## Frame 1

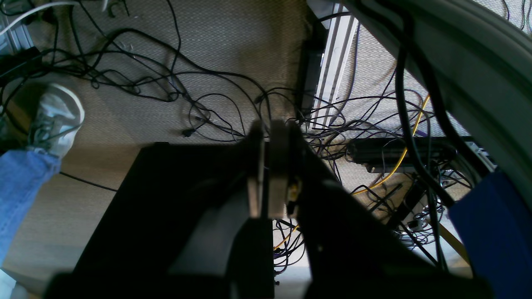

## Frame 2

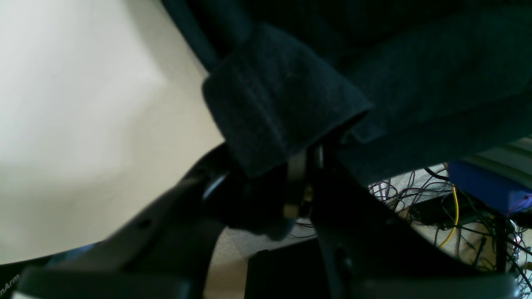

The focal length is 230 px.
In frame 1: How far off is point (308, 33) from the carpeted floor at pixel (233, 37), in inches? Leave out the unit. 7.6
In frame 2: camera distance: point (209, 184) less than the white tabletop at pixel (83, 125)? yes
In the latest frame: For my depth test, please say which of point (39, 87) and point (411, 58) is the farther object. point (39, 87)
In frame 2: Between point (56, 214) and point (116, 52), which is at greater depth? point (56, 214)
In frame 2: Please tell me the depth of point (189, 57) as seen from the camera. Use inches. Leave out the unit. 5.2
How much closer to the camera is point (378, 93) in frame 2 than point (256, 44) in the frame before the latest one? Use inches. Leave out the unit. 18.7
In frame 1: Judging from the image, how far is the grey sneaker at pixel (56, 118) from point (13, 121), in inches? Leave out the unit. 7.5
